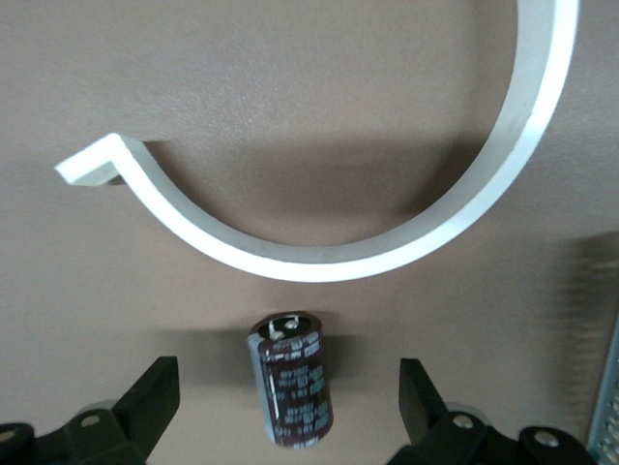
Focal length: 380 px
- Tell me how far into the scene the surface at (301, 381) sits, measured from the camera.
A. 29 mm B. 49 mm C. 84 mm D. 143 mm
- D.
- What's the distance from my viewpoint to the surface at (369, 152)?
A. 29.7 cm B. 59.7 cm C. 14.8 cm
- C.
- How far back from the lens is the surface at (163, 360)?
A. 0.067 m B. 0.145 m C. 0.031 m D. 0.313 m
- B.
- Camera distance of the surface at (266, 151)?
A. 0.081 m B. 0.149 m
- B.
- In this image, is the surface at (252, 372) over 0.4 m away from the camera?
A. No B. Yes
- A.
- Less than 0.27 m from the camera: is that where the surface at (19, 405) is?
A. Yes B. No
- A.
